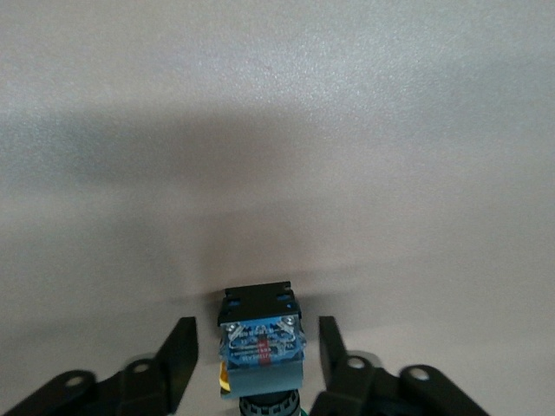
point (251, 74) camera distance - 5.1 inches
direct distance the button at (257, 342)–point (250, 287) - 1.1 inches
camera depth of the button at (257, 342) - 5.2 inches
3D dist point (385, 55) to point (251, 74) - 2.1 inches
straight-line distance point (237, 243) to point (139, 73) - 3.1 inches
closer one (point (139, 73), point (250, 287)) - Point (139, 73)
range to point (385, 55) - 5.1 inches
point (7, 268) camera distance - 5.8 inches
